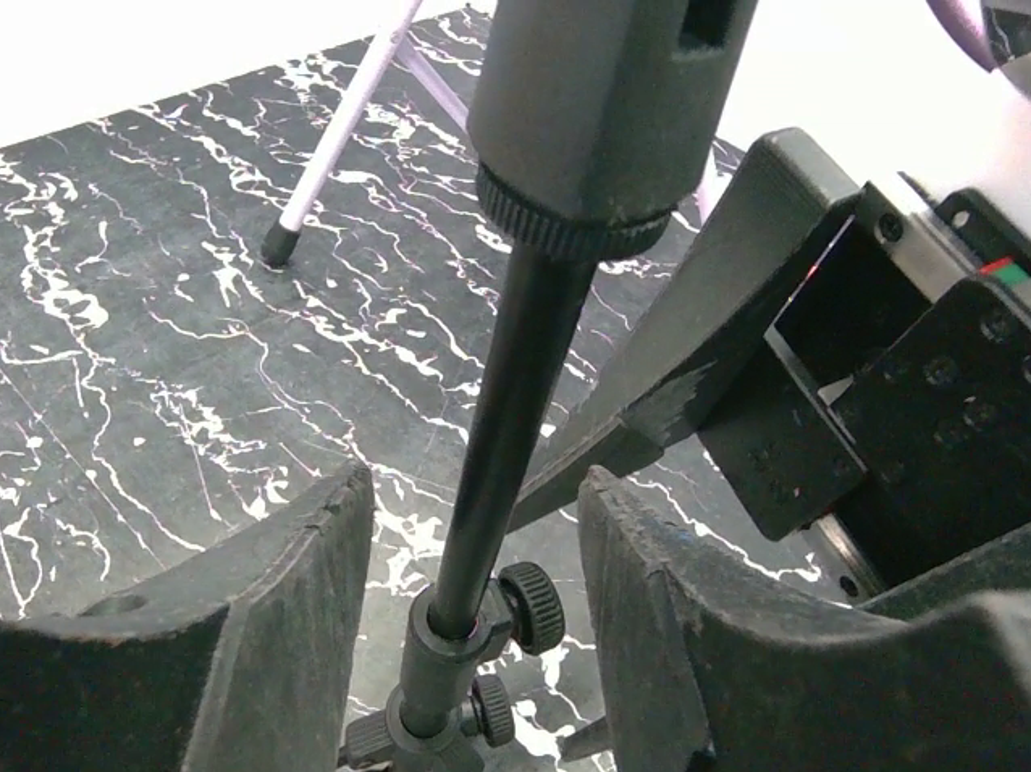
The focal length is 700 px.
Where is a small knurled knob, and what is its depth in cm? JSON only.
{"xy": [529, 588], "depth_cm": 17.3}
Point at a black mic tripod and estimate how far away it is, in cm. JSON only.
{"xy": [605, 81], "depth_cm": 6.6}
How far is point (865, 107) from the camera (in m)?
0.593
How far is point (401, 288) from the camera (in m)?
0.454
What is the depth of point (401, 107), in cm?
60.4
